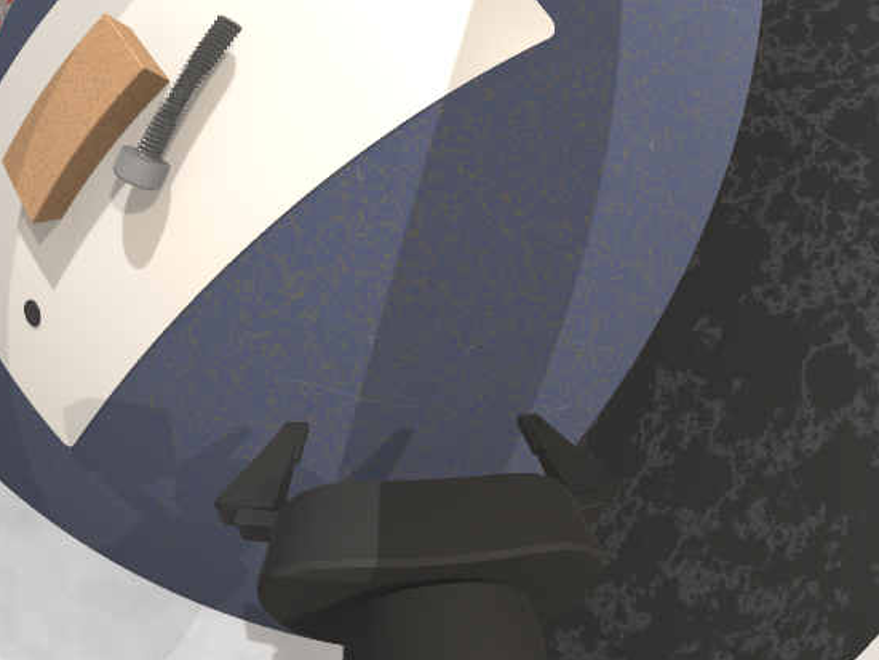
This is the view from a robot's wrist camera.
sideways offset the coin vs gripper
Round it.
27 cm to the left, approximately.
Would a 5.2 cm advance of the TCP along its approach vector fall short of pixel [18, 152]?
no
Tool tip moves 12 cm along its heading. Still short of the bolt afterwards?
no
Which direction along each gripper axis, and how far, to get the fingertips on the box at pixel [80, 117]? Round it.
I'd say 17 cm to the left, 15 cm up and 4 cm forward.
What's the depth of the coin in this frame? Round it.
Looks like 18 cm.
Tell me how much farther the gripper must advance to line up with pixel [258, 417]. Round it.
7 cm forward.
